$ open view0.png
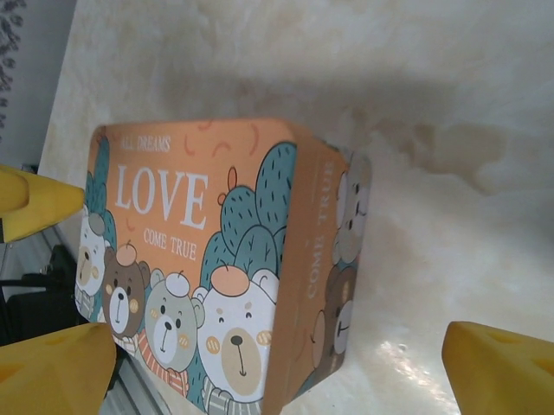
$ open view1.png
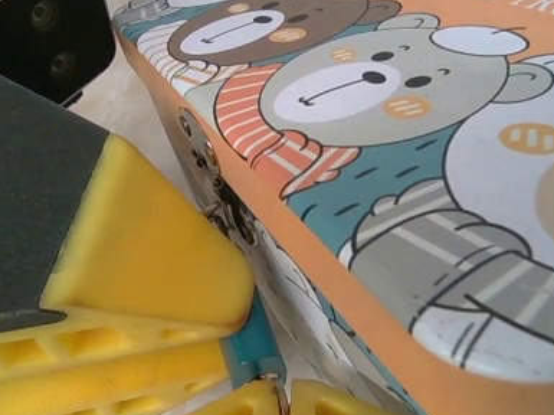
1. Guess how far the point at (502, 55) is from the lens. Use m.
It's about 0.097m away.
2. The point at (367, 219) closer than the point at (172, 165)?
yes
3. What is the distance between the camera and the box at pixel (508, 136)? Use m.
Around 0.080m.
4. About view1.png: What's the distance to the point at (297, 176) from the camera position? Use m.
It's about 0.086m away.
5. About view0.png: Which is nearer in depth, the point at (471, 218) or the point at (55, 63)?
The point at (471, 218) sits closer.
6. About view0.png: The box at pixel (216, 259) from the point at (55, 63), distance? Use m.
approx 0.552m
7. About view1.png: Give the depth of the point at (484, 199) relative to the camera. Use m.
Depth: 0.072m.
